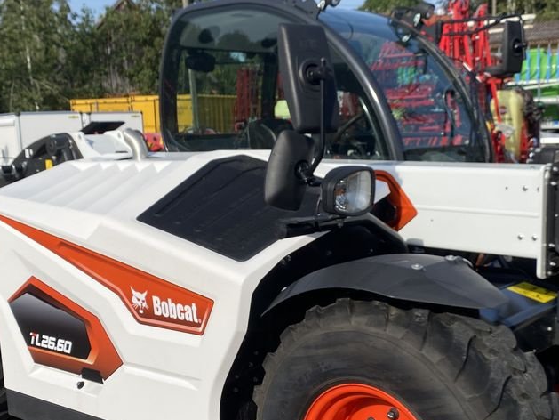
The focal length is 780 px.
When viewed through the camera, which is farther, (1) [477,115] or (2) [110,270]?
(1) [477,115]

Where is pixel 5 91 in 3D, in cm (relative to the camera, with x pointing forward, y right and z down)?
(2407, -792, -341)

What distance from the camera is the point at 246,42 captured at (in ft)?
13.4

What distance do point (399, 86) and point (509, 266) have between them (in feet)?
3.85

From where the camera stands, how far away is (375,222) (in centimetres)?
267

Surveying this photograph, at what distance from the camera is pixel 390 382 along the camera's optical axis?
221 cm

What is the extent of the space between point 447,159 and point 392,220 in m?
0.94

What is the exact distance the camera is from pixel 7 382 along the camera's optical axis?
11.3 feet

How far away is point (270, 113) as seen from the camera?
3.97m

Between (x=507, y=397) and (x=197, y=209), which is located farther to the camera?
(x=197, y=209)

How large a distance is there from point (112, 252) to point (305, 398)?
3.04 ft

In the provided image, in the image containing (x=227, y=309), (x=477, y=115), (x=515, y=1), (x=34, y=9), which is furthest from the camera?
(x=515, y=1)

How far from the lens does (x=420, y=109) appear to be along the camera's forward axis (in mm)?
3903

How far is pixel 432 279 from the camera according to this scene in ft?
7.39

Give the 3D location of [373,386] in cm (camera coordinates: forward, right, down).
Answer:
(225, 28, 52)

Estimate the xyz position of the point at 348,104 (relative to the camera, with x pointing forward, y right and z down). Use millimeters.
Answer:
(3640, 323, -483)

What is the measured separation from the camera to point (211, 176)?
300 centimetres

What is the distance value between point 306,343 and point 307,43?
34.9 inches

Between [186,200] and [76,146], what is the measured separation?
1710 mm

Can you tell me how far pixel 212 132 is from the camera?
13.7 feet

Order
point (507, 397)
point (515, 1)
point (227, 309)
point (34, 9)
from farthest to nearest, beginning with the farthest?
point (515, 1)
point (34, 9)
point (227, 309)
point (507, 397)

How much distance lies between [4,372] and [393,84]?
2.20 meters

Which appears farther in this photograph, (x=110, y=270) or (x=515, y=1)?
(x=515, y=1)
